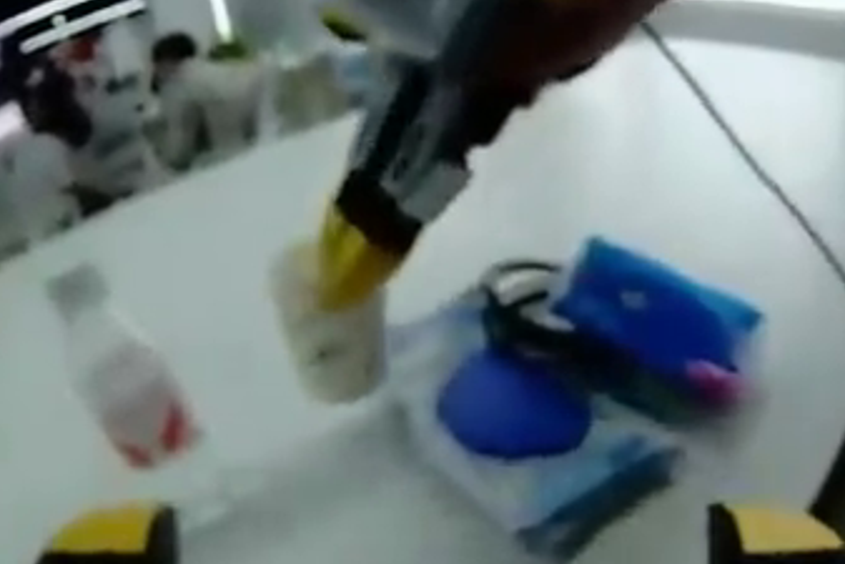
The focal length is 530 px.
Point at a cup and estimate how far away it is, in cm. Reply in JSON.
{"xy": [339, 347], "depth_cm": 29.0}
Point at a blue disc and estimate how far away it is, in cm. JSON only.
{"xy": [505, 409], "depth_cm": 32.5}
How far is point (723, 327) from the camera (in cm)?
31.3
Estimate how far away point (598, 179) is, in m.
0.663
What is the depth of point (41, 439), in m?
0.370
